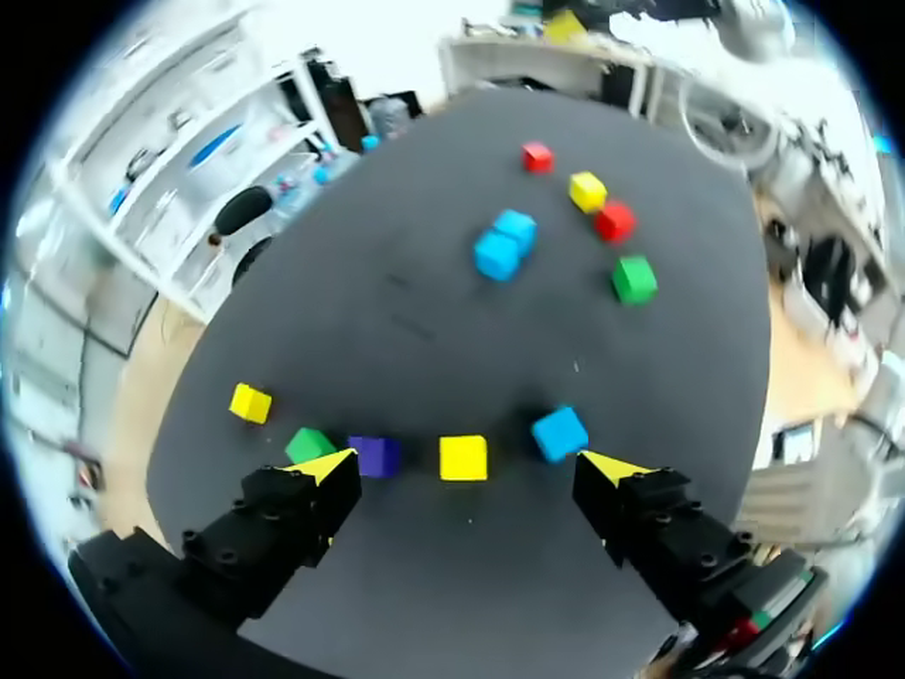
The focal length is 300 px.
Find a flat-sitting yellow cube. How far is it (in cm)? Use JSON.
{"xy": [463, 456], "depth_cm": 19.4}
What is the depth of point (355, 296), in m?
0.300
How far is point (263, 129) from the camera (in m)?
1.088
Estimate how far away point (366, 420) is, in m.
0.243
